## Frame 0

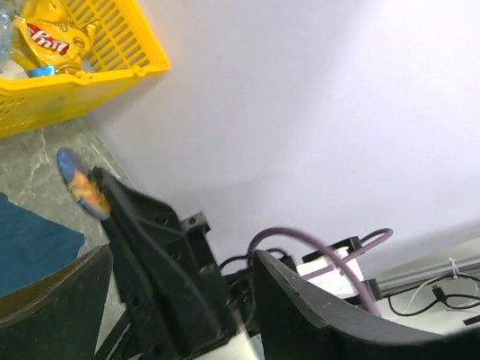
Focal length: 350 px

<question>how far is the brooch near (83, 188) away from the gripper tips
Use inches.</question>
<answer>2.7 in</answer>
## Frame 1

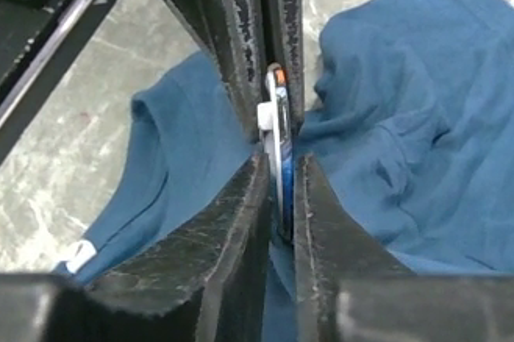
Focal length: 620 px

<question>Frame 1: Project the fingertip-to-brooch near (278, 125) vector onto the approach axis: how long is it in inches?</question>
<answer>0.5 in</answer>
